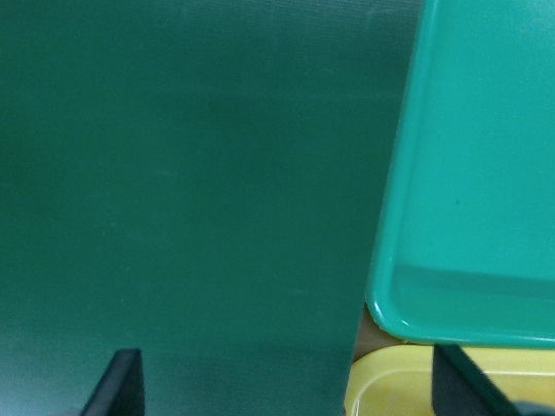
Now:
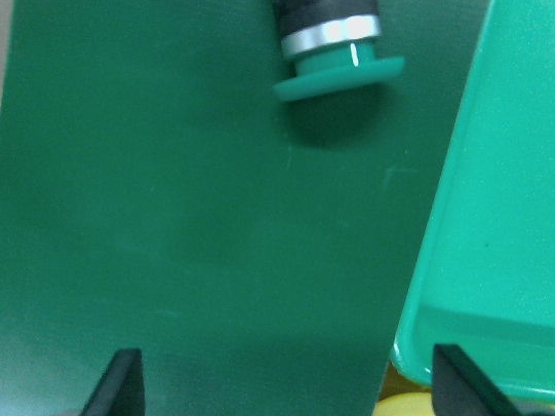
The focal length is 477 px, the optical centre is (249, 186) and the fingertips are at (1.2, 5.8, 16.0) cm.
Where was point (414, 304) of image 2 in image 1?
[390, 262]
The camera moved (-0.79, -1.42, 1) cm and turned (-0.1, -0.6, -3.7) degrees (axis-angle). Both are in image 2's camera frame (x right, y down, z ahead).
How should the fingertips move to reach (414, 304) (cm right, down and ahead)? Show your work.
Same point in image 1: (390, 262)
Lens distortion: small
Corrected for the turn = (390, 262) rotated by (0.1, 0.6, 3.7) degrees = (390, 271)
Disparity in y = 271 - 304 = -33 px
Pixels from centre = 271 - 186 = 85 px
Depth = (focal length × move down - pixels from centre × move ahead) / disparity = (477 × (-1.42) - 85 × 1) / (-33) = (-677.34 - 85) / (-33) = -762.34 / (-33) = 23.1 cm
Right of the camera = (x - centre x) × depth / focal length = (414 - 249) × 23.1 / 477 = 8.0 cm
Down from the camera = (y - centre y) × depth / focal length = (304 - 186) × 23.1 / 477 = 5.7 cm
Offset = (right, down, depth) - fingertips = (8.0, 5.7, 23.1) - (1.2, 5.8, 16.0) = (6.8, -0.1, 7.1) cm
Between the fingers? no
